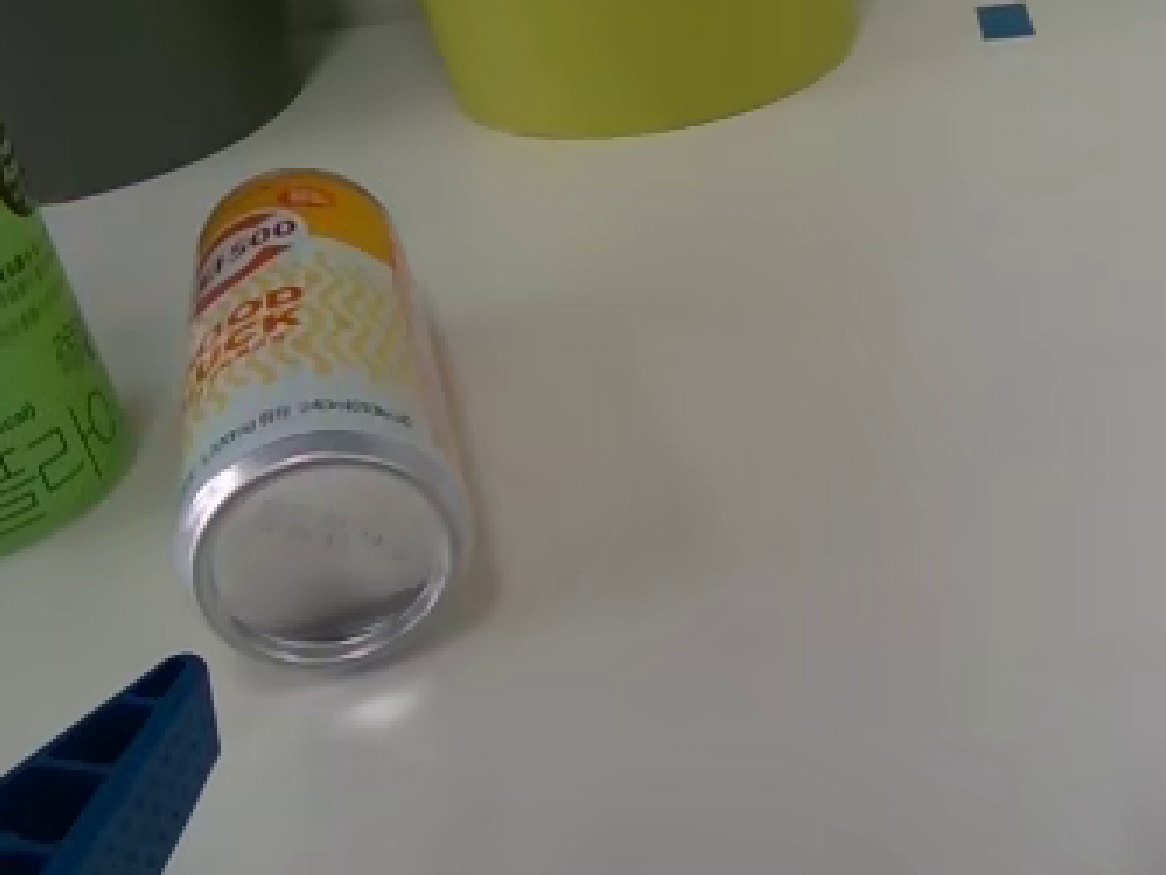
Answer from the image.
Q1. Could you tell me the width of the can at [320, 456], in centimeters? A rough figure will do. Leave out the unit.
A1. 5

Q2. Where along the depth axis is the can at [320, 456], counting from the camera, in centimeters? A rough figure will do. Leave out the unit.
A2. 24

